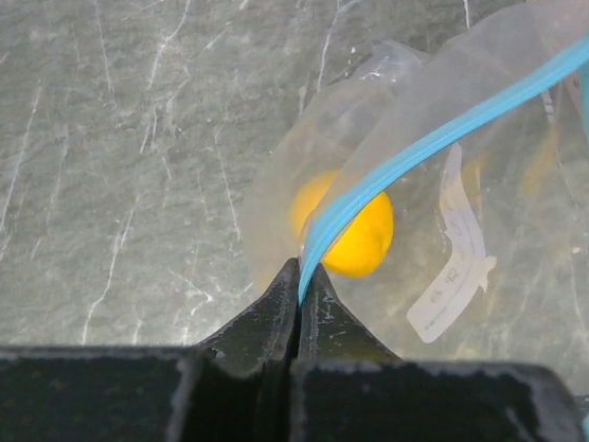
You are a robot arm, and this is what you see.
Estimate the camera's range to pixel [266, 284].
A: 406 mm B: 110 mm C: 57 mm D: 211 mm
A: 406 mm
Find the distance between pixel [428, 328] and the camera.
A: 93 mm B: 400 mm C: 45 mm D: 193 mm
B: 400 mm
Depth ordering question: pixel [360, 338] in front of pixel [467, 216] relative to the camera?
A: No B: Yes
B: Yes
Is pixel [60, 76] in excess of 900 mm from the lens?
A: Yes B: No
B: No
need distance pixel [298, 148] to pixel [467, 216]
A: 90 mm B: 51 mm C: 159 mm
C: 159 mm
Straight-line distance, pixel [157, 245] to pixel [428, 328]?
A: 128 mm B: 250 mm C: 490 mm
B: 250 mm
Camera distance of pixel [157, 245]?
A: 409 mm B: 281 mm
A: 409 mm
